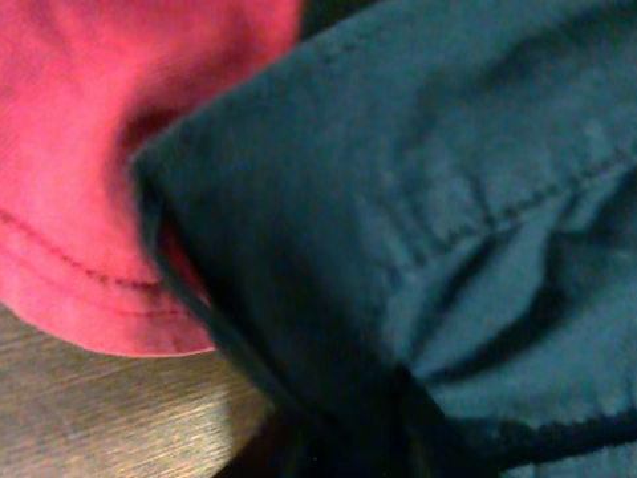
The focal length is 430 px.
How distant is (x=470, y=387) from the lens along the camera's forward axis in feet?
0.338

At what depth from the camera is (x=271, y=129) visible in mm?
92

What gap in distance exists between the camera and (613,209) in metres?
0.108

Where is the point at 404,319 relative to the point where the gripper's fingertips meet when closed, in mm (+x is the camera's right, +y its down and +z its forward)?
(12, -16, 3)

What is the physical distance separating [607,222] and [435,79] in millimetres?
61

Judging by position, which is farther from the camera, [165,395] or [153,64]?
[165,395]

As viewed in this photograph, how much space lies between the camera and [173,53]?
0.085m

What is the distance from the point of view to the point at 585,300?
0.345ft

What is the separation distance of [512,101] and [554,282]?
4.7 cm

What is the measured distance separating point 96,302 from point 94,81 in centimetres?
4.2

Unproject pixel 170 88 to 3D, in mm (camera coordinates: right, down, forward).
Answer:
(-29, -30, 87)

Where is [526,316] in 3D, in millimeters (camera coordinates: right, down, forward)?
(53, 20, 106)

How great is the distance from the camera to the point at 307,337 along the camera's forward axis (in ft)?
0.312

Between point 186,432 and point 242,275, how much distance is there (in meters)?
0.044

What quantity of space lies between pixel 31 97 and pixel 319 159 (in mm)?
55

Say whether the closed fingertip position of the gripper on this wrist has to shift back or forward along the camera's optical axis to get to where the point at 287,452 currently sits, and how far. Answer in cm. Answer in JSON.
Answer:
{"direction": "back", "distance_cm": 2.7}

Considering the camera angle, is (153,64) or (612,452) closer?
(153,64)

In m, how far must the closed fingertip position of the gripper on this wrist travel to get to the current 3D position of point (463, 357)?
0.029

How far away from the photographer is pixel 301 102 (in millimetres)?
92

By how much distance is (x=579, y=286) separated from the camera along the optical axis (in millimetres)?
105

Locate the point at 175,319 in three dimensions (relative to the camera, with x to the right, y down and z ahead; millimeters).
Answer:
(-29, 17, 92)

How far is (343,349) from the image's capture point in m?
0.095

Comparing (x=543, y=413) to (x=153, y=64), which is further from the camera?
(x=543, y=413)

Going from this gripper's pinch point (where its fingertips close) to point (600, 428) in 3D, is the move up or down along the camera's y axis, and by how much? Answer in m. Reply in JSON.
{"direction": "down", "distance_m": 0.019}

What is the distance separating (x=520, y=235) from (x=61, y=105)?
0.103m
